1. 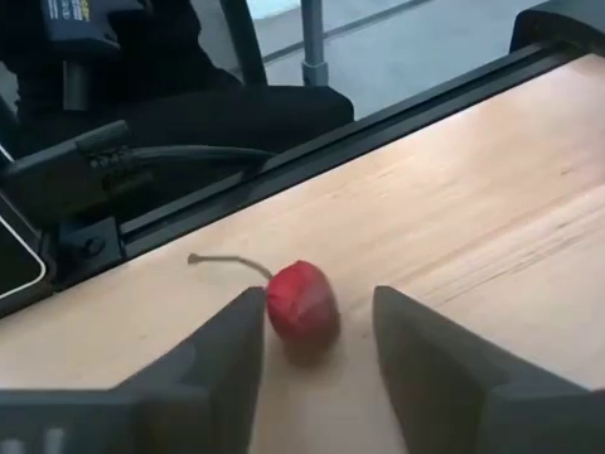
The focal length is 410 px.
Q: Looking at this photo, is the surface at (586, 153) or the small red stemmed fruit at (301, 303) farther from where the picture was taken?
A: surface at (586, 153)
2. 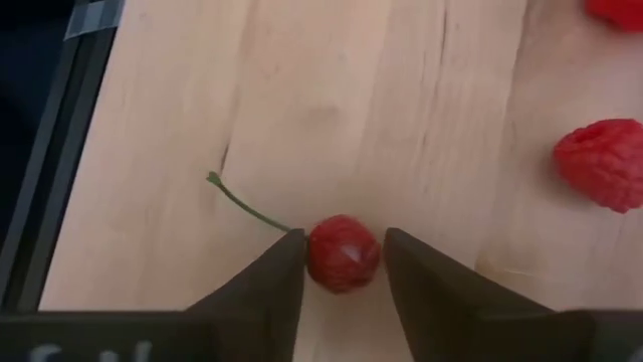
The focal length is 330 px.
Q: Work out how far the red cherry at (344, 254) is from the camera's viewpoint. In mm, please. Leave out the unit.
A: 98
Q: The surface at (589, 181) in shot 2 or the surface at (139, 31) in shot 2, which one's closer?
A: surface at (589, 181) in shot 2
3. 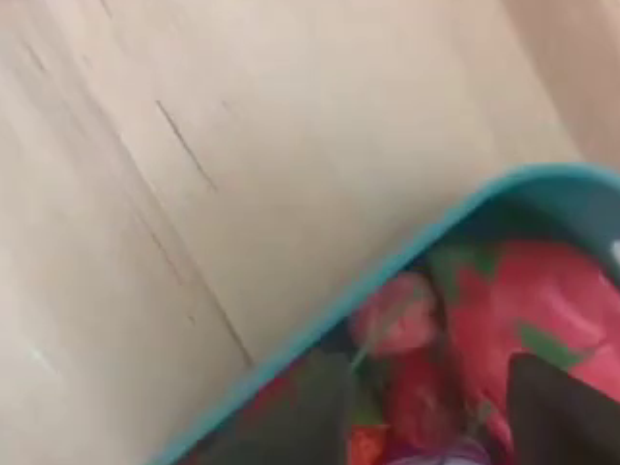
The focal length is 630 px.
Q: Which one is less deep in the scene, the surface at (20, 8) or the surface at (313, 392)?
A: surface at (313, 392)
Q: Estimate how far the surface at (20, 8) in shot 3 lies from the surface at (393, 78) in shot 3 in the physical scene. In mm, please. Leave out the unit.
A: 99
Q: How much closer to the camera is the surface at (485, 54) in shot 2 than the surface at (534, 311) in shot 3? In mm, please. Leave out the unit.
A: 21
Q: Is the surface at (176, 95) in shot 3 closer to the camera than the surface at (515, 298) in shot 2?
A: No
